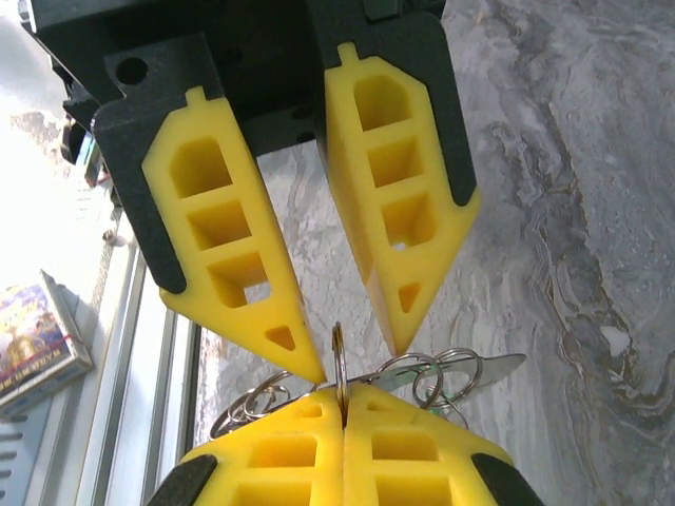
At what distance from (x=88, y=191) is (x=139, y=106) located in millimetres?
348

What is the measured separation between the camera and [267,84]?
0.112 meters

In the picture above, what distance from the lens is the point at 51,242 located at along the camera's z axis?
1.124 ft

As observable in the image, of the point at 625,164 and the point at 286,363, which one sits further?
the point at 625,164

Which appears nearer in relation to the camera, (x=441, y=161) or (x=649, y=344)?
(x=441, y=161)

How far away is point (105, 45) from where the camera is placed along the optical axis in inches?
3.24

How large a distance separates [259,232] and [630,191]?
15.13 inches

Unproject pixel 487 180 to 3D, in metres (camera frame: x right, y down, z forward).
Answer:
(0.132, -0.064, 0.364)

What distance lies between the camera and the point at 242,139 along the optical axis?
81mm

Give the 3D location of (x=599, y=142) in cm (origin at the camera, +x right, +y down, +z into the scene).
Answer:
(24.5, -10.4, 38.4)

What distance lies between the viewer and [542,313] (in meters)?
0.297

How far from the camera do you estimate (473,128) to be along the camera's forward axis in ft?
1.311

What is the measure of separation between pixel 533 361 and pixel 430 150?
0.245 meters

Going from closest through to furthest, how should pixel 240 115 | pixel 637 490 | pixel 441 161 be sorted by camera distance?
1. pixel 441 161
2. pixel 240 115
3. pixel 637 490

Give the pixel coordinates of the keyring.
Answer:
[338,353]

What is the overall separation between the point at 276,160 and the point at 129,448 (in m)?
0.256

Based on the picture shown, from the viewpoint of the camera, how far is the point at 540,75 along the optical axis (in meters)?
0.439

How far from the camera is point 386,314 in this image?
9.0 cm
